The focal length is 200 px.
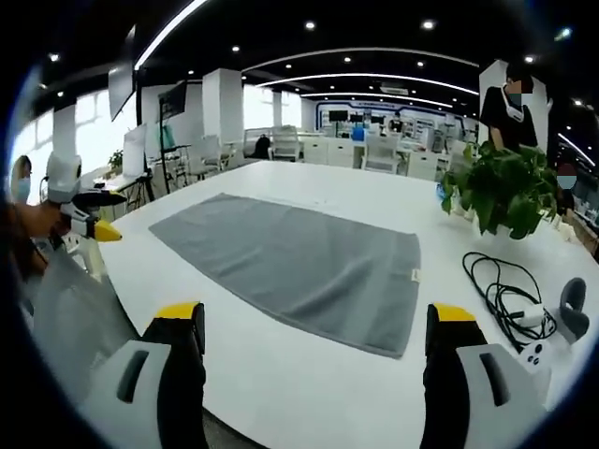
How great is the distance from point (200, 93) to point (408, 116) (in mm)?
6455

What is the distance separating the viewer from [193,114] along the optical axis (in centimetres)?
390.9

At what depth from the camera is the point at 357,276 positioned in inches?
13.41

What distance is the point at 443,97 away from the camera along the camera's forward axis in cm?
466.0

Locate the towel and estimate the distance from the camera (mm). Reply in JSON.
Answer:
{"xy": [299, 262], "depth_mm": 377}

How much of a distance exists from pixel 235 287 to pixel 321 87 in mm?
7406

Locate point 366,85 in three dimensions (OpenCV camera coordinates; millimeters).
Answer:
(1918, -4528, 5454)

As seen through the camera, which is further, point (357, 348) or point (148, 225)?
point (148, 225)

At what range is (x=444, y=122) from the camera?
509.0cm

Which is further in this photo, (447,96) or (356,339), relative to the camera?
(447,96)

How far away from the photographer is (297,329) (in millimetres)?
243

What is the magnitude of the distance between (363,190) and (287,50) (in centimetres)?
435.7

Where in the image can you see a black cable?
[501, 285]

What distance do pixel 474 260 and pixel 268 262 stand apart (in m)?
0.48

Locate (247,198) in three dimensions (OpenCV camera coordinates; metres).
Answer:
(-0.223, -0.069, 0.680)

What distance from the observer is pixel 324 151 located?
111.30 inches

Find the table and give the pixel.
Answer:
(309,393)

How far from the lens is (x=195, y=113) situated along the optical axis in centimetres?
395.5

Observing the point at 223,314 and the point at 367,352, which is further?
the point at 223,314

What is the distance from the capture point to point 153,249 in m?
0.39
